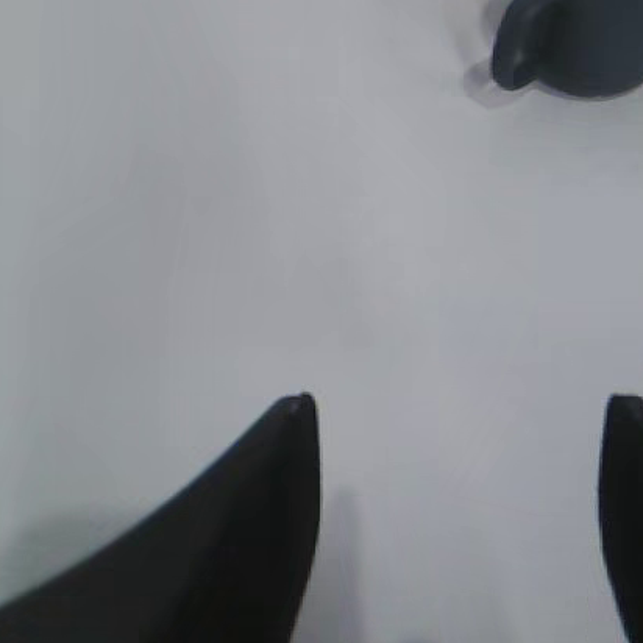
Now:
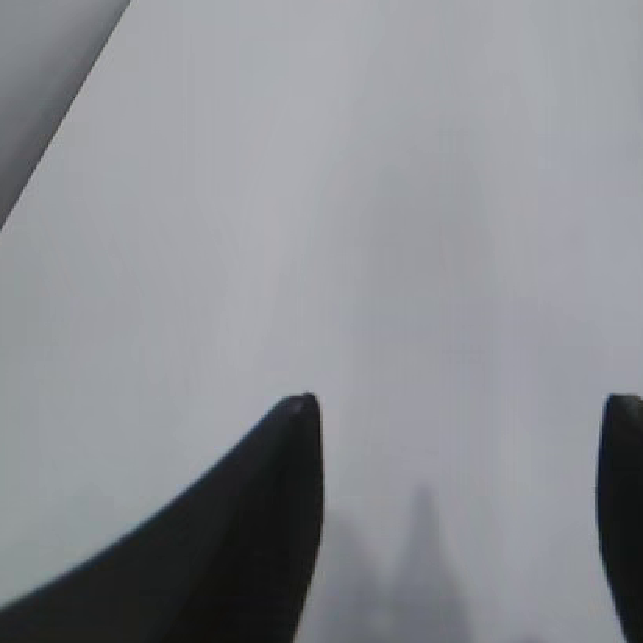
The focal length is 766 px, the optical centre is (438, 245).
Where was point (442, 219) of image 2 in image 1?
[206, 195]
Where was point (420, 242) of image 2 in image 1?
[188, 223]
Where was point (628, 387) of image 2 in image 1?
[415, 316]
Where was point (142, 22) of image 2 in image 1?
out of view
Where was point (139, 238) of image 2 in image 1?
out of view
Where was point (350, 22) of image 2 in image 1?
[58, 2]
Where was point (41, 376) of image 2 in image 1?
out of view
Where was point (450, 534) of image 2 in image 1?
hidden
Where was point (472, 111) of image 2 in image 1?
[214, 79]
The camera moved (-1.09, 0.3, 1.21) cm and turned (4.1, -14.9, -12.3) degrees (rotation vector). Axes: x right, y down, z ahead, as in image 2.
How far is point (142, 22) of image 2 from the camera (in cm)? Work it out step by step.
In image 1: out of view, so can't triangulate
Estimated depth ~ 53.9 cm
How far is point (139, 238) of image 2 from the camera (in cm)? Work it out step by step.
In image 1: out of view, so can't triangulate
Estimated depth ~ 39.6 cm
